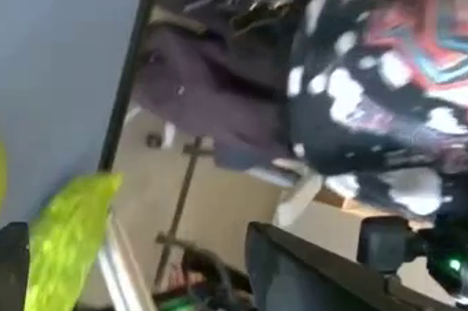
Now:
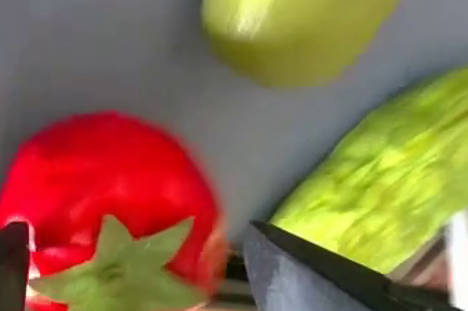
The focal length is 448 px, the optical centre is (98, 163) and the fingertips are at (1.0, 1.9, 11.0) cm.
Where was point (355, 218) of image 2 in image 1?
[41, 285]
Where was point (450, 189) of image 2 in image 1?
[80, 252]
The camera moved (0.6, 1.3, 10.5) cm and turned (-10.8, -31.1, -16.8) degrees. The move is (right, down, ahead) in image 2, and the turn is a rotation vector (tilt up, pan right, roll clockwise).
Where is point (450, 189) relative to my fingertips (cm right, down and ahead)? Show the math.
Same point in image 1: (80, 252)
Lens distortion: small
Without the rotation = (80, 252) rotated by (10.8, 31.1, 16.8) degrees = (322, 200)
Shift in x = 322 - 450 = -128 px
Pixels from centre = 322 - 98 = 224 px
Depth = (focal length * move right - pixels from centre * move ahead) / shift = (448 * 0.6 - 224 * 10.5) / (-128) = (268.8 - 2352) / (-128) = -2083.2 / (-128) = 16.3 cm
Right of the camera ≈ 13.0 cm
Down from the camera ≈ 1.0 cm
From the fingertips = (right, down, depth) - fingertips = (13.0, 1.0, 16.3) - (1.0, 1.9, 11.0) = (12.0, -0.9, 5.3) cm
Is that point where the fingertips would close? no
